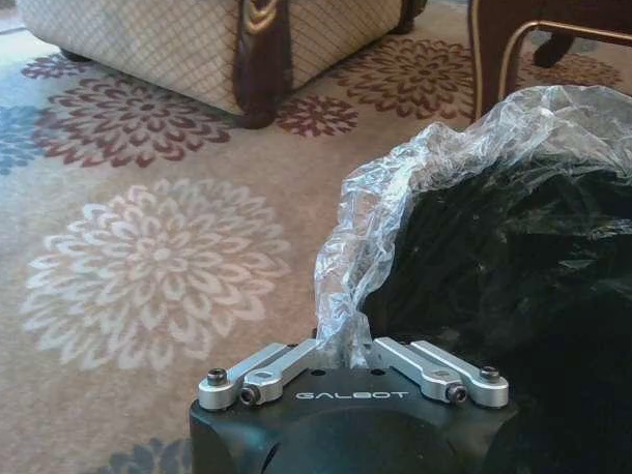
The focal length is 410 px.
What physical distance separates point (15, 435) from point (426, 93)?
1.163 metres

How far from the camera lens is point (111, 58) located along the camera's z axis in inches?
43.32

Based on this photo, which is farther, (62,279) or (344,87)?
(344,87)

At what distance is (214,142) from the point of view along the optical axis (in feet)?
3.247

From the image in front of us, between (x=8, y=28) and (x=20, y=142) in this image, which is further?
(x=8, y=28)

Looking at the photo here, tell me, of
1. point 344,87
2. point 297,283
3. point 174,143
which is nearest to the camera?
point 297,283

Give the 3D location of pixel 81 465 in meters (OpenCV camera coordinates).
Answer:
(-0.282, 0.275, 0.487)

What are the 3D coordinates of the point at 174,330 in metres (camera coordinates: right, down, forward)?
(-0.214, 0.143, 0.619)

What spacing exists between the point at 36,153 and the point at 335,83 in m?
0.800

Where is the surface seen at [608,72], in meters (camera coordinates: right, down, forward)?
(0.915, -0.514, 1.265)

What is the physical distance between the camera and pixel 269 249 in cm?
73.9

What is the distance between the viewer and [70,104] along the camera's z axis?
1126 millimetres

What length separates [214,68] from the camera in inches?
35.37

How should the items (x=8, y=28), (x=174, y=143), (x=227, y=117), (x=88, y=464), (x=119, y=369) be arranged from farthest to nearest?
(x=8, y=28)
(x=227, y=117)
(x=174, y=143)
(x=119, y=369)
(x=88, y=464)

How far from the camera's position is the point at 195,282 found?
0.687 meters

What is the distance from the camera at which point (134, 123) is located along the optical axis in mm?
1051

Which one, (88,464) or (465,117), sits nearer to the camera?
(88,464)

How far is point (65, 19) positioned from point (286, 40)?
0.656m

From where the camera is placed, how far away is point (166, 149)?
967 mm

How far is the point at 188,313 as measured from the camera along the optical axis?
25.29 inches

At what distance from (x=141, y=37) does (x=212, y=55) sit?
243 millimetres

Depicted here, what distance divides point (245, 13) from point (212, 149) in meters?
0.300

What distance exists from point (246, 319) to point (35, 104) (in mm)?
965
